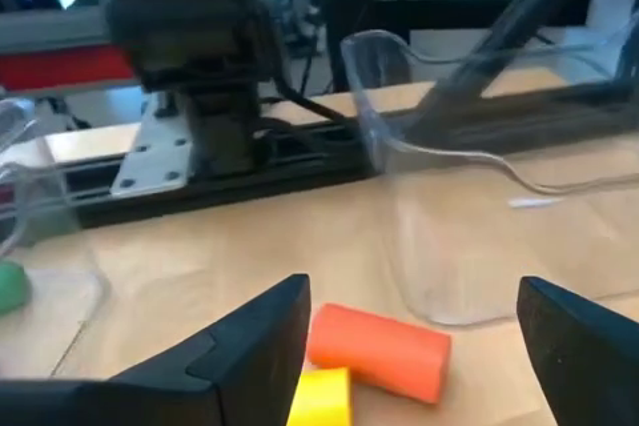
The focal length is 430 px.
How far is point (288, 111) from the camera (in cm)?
40.3
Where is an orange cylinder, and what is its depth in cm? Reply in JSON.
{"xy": [392, 352], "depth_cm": 18.2}
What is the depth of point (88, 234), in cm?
30.3
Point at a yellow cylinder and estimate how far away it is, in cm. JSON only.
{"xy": [320, 413], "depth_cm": 16.5}
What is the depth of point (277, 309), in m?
0.08
